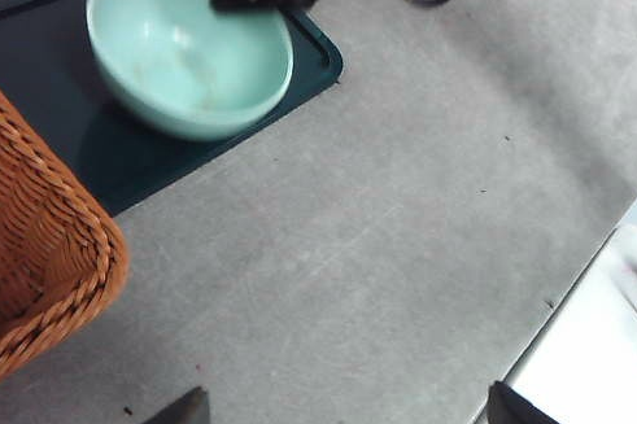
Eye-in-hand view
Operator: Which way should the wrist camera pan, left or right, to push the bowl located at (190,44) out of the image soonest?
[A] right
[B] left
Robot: [A] right
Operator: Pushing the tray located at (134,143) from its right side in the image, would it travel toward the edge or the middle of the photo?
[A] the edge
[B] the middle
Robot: [A] the edge
